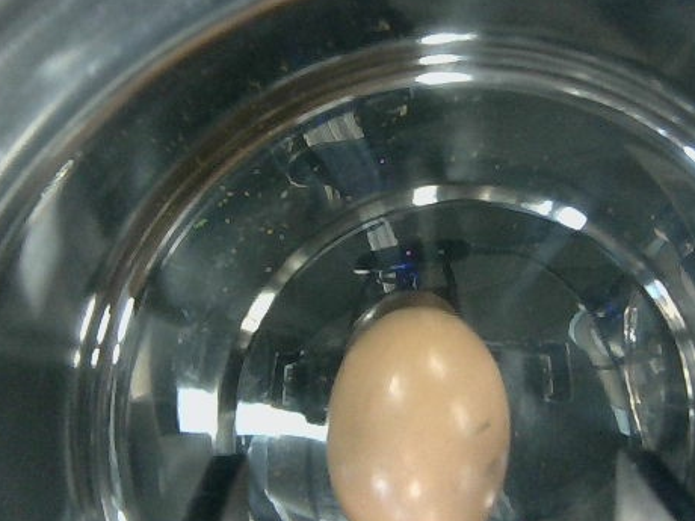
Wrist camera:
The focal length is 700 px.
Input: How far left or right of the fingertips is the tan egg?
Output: 0.3 cm left
